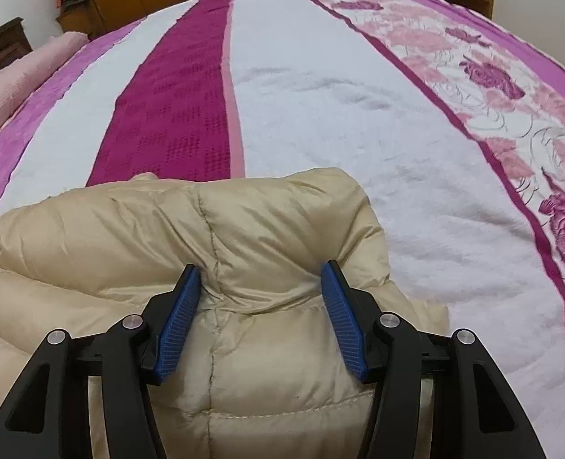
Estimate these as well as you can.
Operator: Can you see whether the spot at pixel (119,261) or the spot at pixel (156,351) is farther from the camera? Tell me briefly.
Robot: The spot at pixel (119,261) is further.
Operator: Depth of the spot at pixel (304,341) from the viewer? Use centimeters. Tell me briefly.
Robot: It's 9.2 cm away.
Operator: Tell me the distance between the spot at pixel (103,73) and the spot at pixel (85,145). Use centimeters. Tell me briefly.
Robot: Roughly 33.6 cm in a straight line.
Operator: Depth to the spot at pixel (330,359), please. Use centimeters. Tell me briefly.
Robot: About 8.5 cm.
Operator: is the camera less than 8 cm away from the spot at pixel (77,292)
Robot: No
